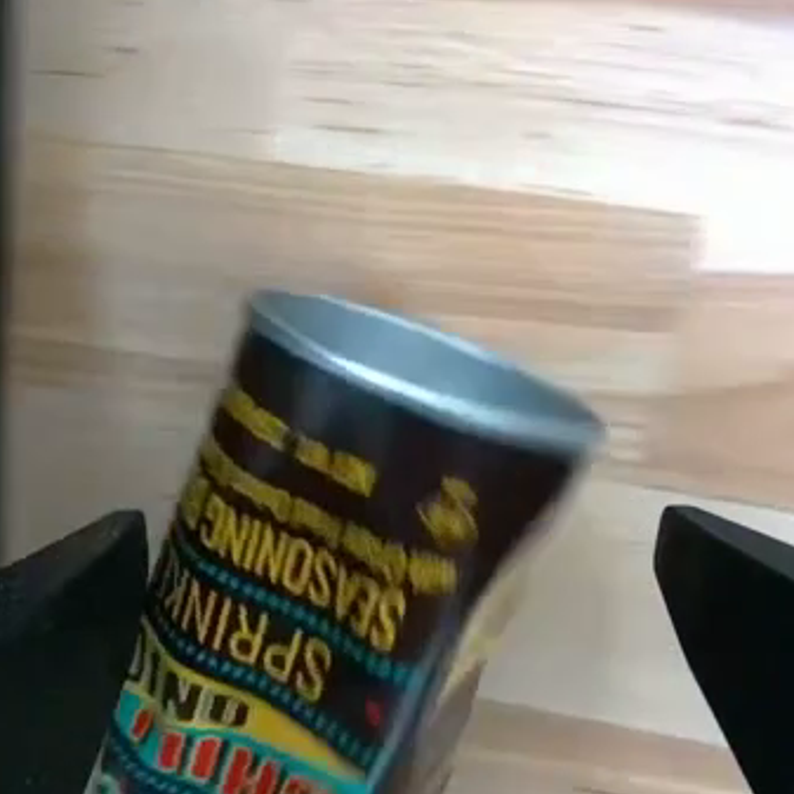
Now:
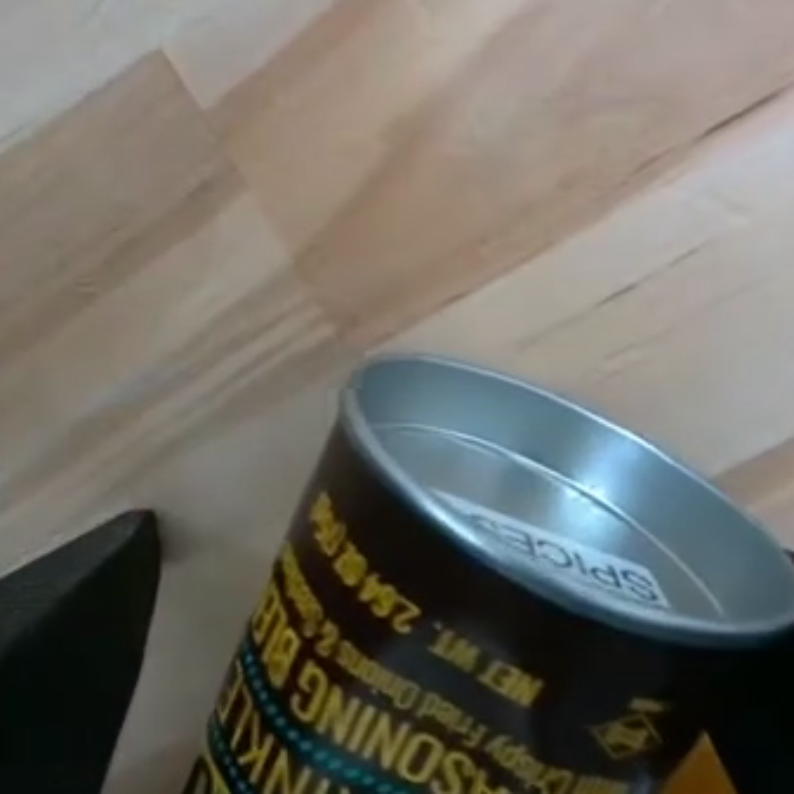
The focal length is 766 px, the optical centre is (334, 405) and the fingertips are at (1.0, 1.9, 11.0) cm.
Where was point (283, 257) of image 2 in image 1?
[656, 389]
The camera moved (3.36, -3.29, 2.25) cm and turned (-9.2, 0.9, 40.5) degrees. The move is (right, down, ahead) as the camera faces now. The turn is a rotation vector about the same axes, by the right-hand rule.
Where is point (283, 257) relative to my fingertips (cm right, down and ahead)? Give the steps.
In image 1: (656, 389)
Lens distortion: small
Without the rotation = (656, 389) rotated by (9.2, -0.9, -40.5) degrees = (522, 65)
Shift in x = 522 - 283 = 239 px
Pixels from centre = 522 - 334 = 188 px
Depth = (focal length * move right - pixels from centre * move ahead) / shift = (766 * 3.36 - 188 * 2.25) / 239 = (2573.76 - 423) / 239 = 2150.76 / 239 = 9.0 cm
Right of the camera = (x - centre x) * depth / focal length = (283 - 334) * 9.0 / 766 = -0.6 cm
Down from the camera = (y - centre y) * depth / focal length = (257 - 405) * 9.0 / 766 = -1.7 cm
From the fingertips = (right, down, depth) - fingertips = (-0.6, -1.7, 9.0) - (1.0, 1.9, 11.0) = (-1.6, -3.6, -2.0) cm
Between the fingers? no
